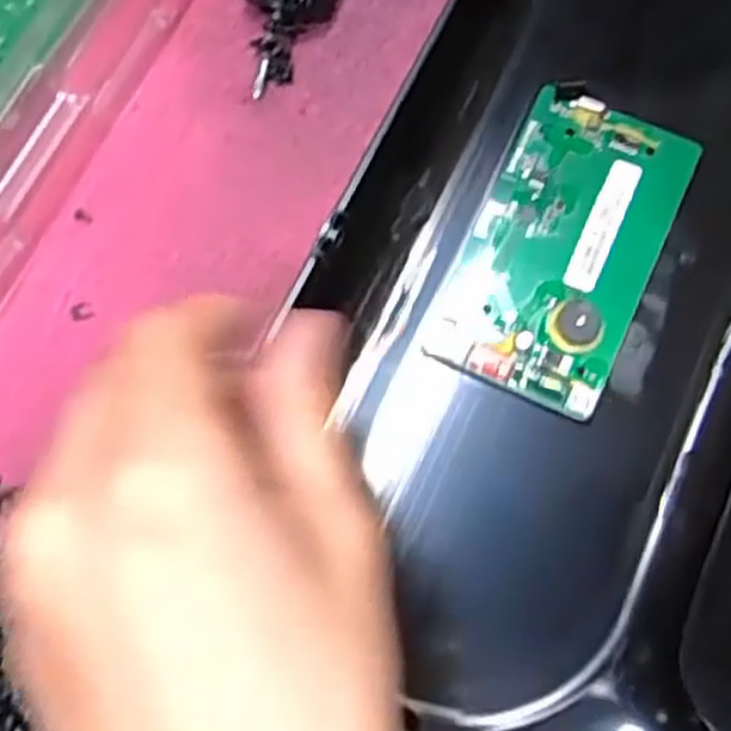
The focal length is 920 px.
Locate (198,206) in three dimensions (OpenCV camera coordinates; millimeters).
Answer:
(-57, -56, 328)

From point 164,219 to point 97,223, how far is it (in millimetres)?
23

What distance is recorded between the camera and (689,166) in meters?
0.30

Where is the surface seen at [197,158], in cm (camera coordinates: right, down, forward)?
(-5.8, -7.4, 33.2)

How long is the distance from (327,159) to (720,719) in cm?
29.0

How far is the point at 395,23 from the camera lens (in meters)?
0.34

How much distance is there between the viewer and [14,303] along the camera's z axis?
32.6cm

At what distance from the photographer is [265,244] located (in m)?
0.32

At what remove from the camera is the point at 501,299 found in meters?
0.30

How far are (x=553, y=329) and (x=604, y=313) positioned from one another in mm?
18

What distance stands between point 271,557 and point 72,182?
8.13 inches

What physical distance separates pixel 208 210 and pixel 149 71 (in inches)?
2.46

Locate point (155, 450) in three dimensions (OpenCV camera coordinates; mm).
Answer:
(-37, 15, 173)

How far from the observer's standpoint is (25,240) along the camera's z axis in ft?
1.08

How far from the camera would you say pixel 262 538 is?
6.95 inches

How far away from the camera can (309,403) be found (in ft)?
0.71

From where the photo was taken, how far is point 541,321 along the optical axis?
295 mm
